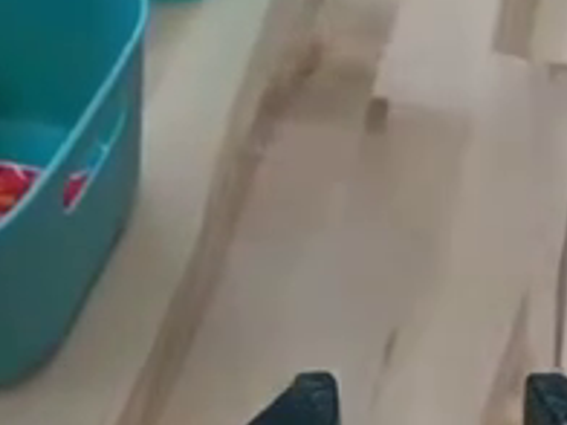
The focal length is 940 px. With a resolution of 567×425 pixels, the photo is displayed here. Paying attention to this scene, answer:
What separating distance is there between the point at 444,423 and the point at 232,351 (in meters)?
0.072

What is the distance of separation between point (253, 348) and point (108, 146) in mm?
80

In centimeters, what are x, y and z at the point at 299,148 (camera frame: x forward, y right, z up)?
(37.3, 0.7, 2.5)

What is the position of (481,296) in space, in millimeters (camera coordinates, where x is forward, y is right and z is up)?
(320, 69, -29)

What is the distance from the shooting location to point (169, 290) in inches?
12.80

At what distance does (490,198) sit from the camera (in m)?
0.353

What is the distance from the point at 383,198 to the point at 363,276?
0.039 m

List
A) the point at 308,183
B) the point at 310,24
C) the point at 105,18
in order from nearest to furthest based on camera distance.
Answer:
the point at 105,18 < the point at 308,183 < the point at 310,24

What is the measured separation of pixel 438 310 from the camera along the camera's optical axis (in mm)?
317

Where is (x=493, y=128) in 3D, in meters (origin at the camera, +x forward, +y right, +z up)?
(0.379, 0.086, 0.034)

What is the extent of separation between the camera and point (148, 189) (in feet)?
1.177

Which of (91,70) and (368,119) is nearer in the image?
(91,70)

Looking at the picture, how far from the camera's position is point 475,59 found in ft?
1.346

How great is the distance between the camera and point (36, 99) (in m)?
0.364

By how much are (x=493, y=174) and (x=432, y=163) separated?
0.079 ft

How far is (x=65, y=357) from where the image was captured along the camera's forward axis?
307 millimetres

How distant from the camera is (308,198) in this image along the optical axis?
0.354m

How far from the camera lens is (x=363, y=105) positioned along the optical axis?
39.0 cm

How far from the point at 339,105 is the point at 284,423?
308mm

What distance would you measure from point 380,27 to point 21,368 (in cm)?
22.5

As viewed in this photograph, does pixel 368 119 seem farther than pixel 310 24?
No

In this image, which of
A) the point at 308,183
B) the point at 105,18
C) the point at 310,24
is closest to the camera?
the point at 105,18

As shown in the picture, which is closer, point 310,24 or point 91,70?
point 91,70
